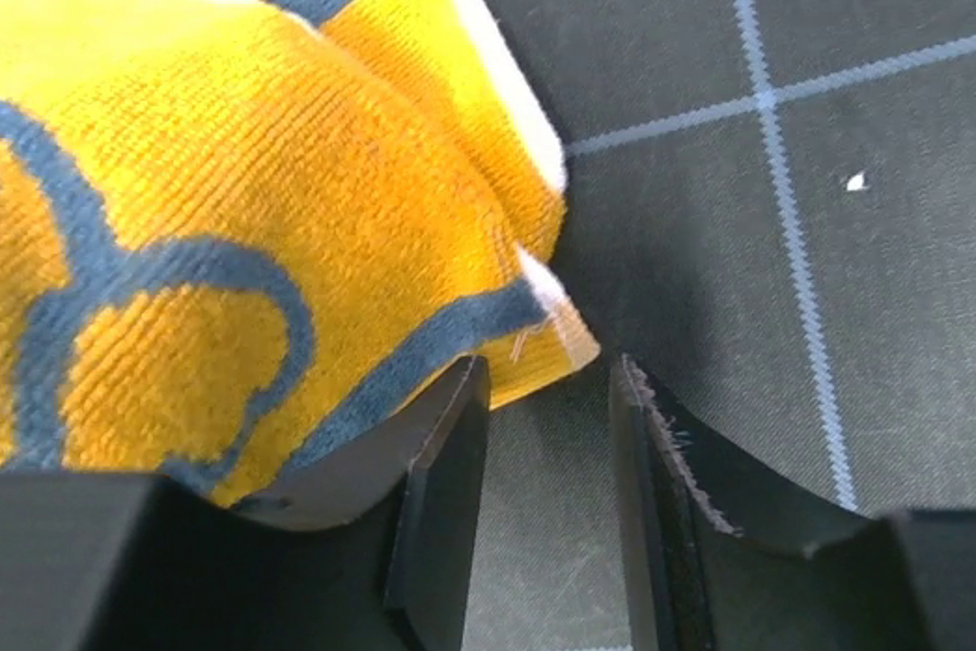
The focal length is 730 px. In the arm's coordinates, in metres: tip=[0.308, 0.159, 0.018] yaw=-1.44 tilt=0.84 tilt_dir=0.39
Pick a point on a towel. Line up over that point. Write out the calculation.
Towel: pixel (262, 187)
Going straight down, the gripper lands at: (547, 382)
Gap right in the picture ≈ -0.029 m
Gap up in the picture ≈ 0.036 m
Picture right, in the arm's axes = (cos(yaw), sin(yaw)) = (cos(-1.44), sin(-1.44)) = (0.130, -0.991)
Picture up, in the arm's axes = (-sin(yaw), cos(yaw)) = (0.991, 0.130)
Move = gap right * picture right + gap up * picture up = -0.029 * (0.130, -0.991) + 0.036 * (0.991, 0.130) = (0.032, 0.033) m
Target = tip + move = (0.308, 0.159) + (0.032, 0.033) = (0.340, 0.192) m
Length of the move = sqrt(0.032^2 + 0.033^2) = 0.046 m
Lined up to begin with (within 0.02 m)? 0.046 >= 0.02, so no
